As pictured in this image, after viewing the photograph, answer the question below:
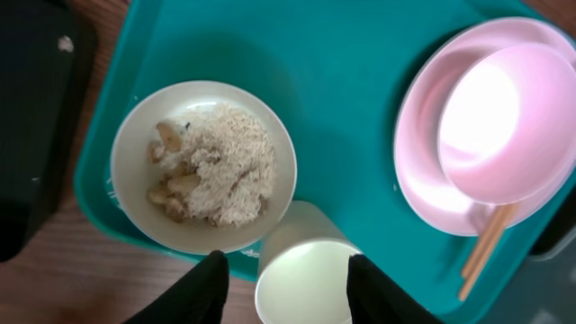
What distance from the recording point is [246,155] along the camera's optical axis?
8.85 inches

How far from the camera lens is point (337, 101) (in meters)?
0.240

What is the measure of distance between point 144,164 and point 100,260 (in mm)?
107

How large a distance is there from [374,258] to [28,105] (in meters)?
0.314

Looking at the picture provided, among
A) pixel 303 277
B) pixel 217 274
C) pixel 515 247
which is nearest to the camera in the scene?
pixel 217 274

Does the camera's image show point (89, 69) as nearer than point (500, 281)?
Yes

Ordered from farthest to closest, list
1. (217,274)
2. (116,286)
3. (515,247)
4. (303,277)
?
(515,247)
(116,286)
(303,277)
(217,274)

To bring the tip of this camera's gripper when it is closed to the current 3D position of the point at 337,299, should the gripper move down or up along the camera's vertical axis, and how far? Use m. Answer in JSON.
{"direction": "down", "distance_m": 0.058}

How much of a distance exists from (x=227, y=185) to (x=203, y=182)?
17mm

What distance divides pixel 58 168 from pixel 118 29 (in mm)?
113

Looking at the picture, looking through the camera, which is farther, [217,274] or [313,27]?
[313,27]

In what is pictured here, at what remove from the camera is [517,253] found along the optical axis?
0.299 meters

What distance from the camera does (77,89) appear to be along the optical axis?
205 millimetres

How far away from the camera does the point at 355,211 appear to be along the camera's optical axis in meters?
0.270

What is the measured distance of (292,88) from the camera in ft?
0.762

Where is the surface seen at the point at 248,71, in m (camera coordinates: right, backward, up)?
(-0.031, -0.224, 0.070)

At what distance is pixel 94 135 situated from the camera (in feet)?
0.676

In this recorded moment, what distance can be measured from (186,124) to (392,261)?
0.234 metres

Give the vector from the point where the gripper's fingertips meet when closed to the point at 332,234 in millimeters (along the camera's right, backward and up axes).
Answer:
(29, -93, -12)

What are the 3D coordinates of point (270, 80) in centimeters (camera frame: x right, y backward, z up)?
(-1.4, -22.8, 6.4)

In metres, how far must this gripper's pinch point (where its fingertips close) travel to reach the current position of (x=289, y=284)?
0.101

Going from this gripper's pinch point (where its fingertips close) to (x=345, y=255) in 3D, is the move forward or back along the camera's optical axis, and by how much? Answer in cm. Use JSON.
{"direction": "forward", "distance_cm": 8.7}

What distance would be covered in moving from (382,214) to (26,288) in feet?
1.048

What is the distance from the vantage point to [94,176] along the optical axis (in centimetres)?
22.0

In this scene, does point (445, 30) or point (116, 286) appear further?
point (116, 286)

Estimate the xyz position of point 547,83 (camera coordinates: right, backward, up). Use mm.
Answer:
(202, -226, 62)

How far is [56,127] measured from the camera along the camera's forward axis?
0.662 ft
